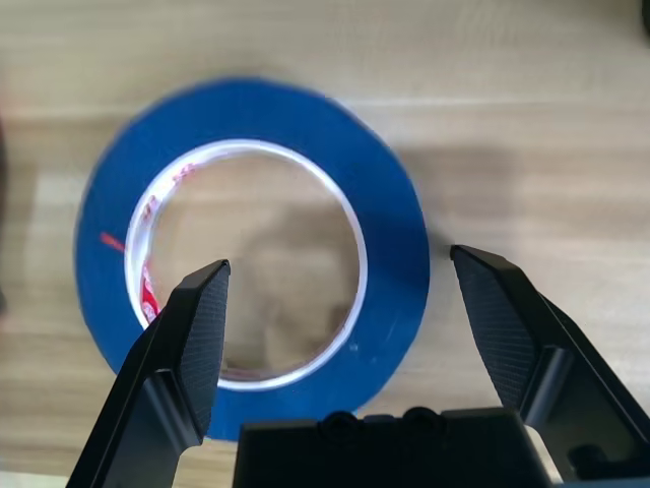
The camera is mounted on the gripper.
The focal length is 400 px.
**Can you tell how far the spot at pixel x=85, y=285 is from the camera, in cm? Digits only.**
15.4

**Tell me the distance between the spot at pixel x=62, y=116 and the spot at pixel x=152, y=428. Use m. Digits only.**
0.134

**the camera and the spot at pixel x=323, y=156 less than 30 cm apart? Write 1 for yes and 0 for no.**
1

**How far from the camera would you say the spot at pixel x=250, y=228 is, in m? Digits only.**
0.153

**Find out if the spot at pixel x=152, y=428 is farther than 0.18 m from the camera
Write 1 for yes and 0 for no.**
0

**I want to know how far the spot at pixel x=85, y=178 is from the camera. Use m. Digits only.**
0.157

